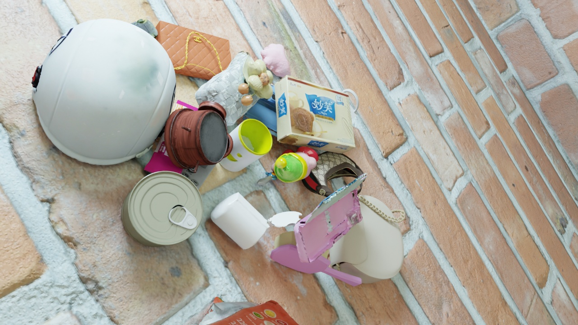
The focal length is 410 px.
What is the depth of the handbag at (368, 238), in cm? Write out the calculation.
Opposite edges: (381, 200), (341, 271)
True span ~ 20.2 cm
Span in pixels = sqrt((381 - 341)**2 + (271 - 200)**2) = 81 px
Distance from the camera = focal length * true span / span in pixels = 410 * 20.2 / 81 = 102.2 cm
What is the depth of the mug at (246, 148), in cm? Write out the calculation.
Opposite edges: (219, 163), (269, 130)
True span ~ 12.9 cm
Span in pixels = sqrt((269 - 219)**2 + (163 - 130)**2) = 60 px
Distance from the camera = focal length * true span / span in pixels = 410 * 12.9 / 60 = 88.2 cm
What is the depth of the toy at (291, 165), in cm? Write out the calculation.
Opposite edges: (258, 180), (316, 165)
True span ~ 13.6 cm
Span in pixels = sqrt((316 - 258)**2 + (180 - 165)**2) = 60 px
Distance from the camera = focal length * true span / span in pixels = 410 * 13.6 / 60 = 92.9 cm
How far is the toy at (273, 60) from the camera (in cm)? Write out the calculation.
Opposite edges: (270, 44), (281, 77)
True span ~ 9.4 cm
Span in pixels = sqrt((281 - 270)**2 + (77 - 44)**2) = 35 px
Distance from the camera = focal length * true span / span in pixels = 410 * 9.4 / 35 = 110.1 cm
